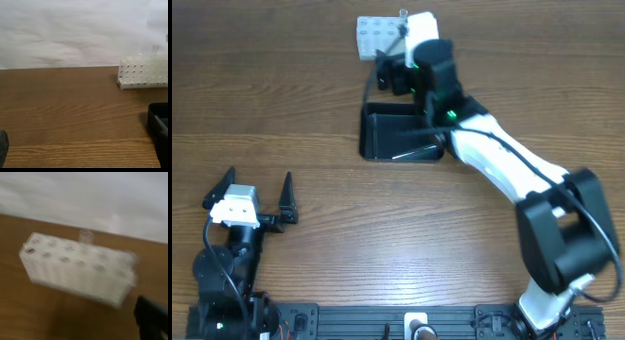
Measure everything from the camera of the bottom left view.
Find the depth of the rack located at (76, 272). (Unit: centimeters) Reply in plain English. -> Depth: 25.4 cm.
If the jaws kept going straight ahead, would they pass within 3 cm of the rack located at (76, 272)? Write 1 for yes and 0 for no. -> 0
